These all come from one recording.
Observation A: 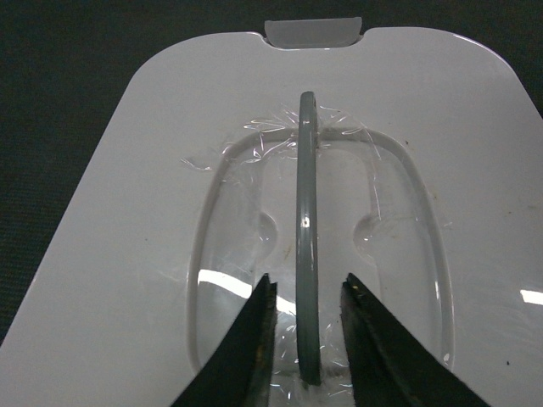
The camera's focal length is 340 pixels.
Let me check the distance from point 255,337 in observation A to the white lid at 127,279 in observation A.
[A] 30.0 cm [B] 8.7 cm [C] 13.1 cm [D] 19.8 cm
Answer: [B] 8.7 cm
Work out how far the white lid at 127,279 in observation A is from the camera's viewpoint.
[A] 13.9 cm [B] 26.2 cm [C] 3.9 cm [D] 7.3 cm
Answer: [A] 13.9 cm
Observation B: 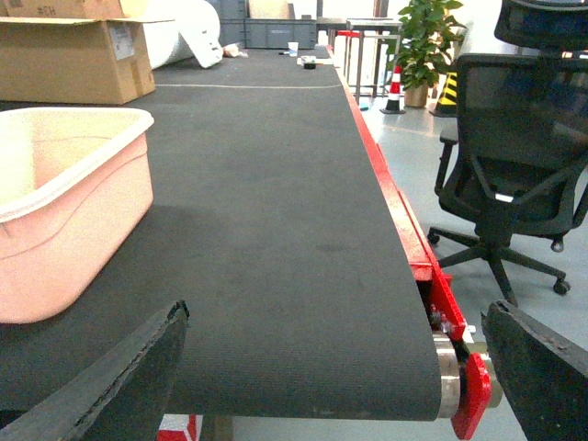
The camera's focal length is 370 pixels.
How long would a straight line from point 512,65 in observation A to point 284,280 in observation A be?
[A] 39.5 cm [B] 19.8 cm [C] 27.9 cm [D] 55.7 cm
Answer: [B] 19.8 cm
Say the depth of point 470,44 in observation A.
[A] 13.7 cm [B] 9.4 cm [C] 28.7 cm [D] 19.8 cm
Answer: [D] 19.8 cm
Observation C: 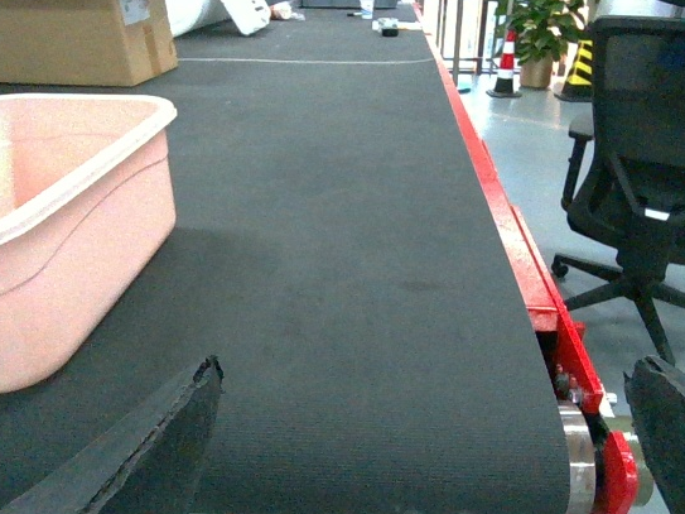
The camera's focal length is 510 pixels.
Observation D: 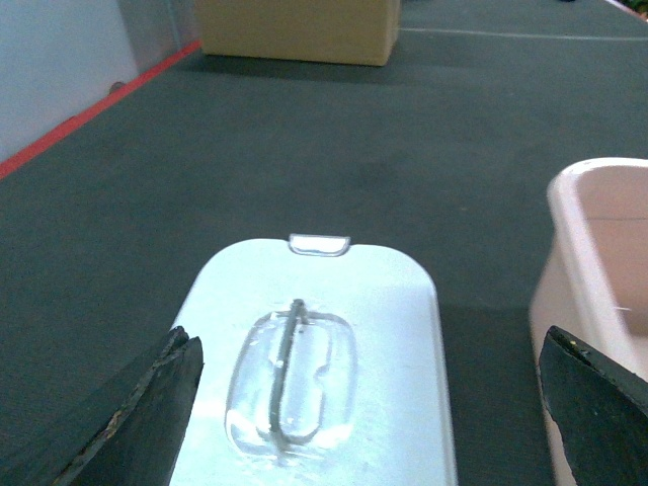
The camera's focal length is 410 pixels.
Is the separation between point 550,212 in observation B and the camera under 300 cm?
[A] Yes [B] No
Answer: [A] Yes
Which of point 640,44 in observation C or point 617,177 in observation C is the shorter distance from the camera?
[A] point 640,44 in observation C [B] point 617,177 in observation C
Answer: [A] point 640,44 in observation C
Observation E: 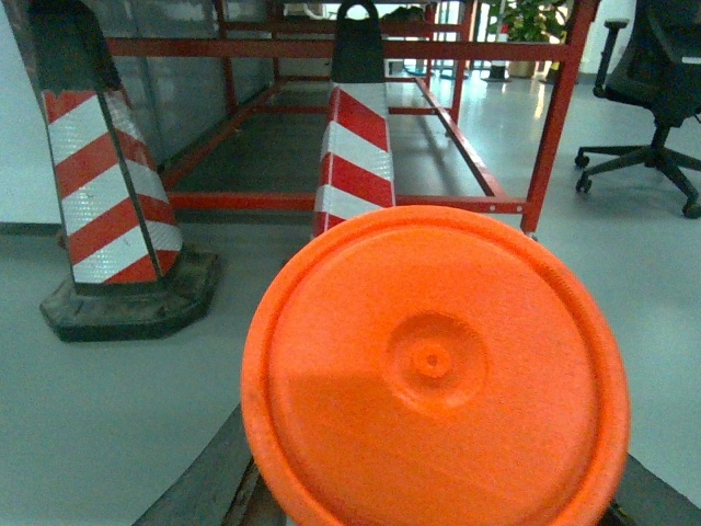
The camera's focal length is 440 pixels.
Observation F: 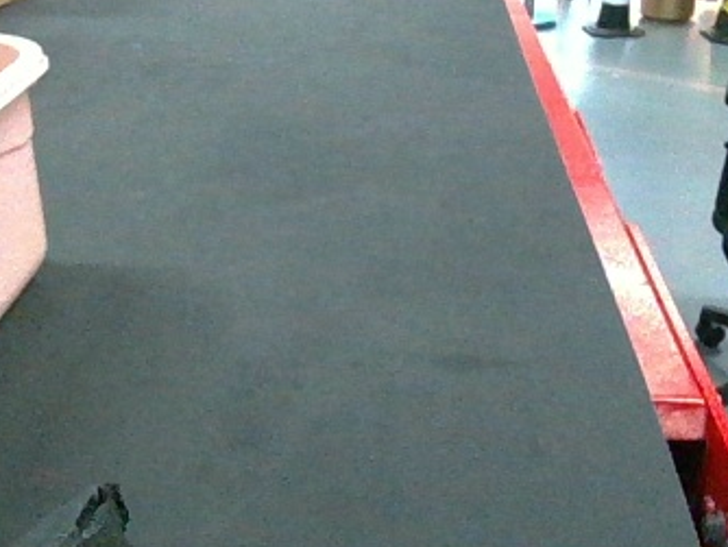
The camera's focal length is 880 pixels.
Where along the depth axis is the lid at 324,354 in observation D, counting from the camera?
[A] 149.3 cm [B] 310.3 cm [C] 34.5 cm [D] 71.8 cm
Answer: [C] 34.5 cm
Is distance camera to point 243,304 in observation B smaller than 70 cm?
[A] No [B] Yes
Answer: [B] Yes
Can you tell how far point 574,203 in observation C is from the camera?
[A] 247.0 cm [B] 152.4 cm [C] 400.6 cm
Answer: [B] 152.4 cm
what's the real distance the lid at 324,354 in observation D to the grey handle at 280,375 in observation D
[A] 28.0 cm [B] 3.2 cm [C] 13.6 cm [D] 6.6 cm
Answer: [D] 6.6 cm
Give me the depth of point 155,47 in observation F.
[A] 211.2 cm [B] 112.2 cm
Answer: [B] 112.2 cm
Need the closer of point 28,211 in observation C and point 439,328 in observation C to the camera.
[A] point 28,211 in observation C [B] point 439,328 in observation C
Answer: [A] point 28,211 in observation C
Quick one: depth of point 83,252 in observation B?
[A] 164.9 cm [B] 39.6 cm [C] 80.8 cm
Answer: [B] 39.6 cm
